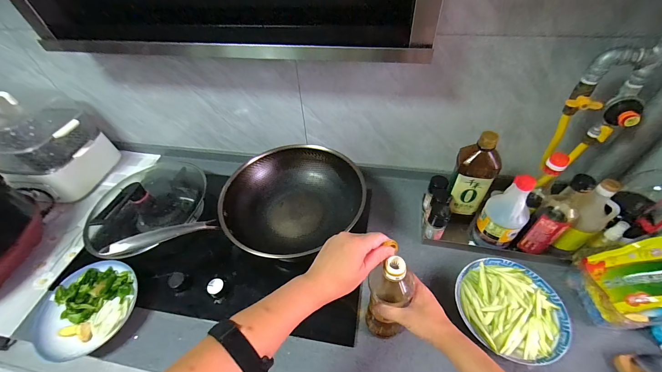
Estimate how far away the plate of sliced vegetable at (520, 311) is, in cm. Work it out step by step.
Endpoints: (458, 311), (566, 311)
Physical size ≈ 22.4 cm
Size in pixels = 566 − 458 = 108 px
Focal length ≈ 280 px
Distance = focal length × physical size ÷ size in pixels = 280 × 22.4 ÷ 108 = 58.1 cm
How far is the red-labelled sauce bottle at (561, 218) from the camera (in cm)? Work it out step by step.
Endpoints: (589, 175), (523, 252)
Physical size ≈ 20.9 cm
Size in pixels = √((589 − 523)² + (252 − 175)²) = 101 px
Distance = focal length × physical size ÷ size in pixels = 280 × 20.9 ÷ 101 = 57.9 cm
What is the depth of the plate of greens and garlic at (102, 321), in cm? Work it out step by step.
Endpoints: (37, 352), (131, 267)
Physical size ≈ 28.3 cm
Size in pixels = √((131 − 37)² + (352 − 267)²) = 127 px
Distance = focal length × physical size ÷ size in pixels = 280 × 28.3 ÷ 127 = 62.4 cm
